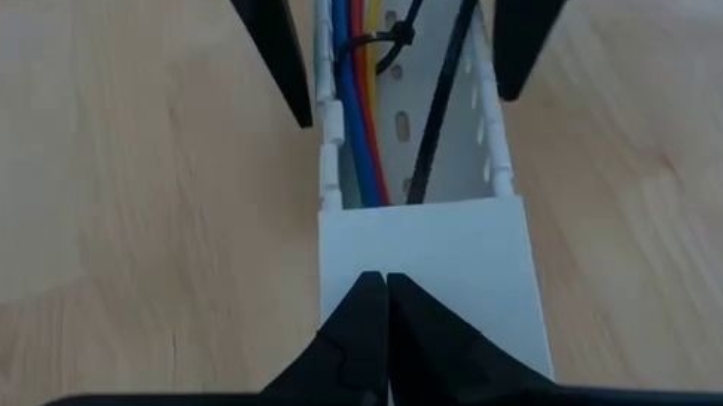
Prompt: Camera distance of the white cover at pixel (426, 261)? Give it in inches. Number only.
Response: 4.7

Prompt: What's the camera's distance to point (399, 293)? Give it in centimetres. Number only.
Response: 9.3

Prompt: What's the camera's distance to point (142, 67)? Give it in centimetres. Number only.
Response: 21.7

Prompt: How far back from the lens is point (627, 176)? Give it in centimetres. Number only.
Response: 17.3

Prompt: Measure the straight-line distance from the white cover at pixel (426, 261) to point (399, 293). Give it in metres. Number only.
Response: 0.027

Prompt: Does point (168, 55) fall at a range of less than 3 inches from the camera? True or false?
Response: false

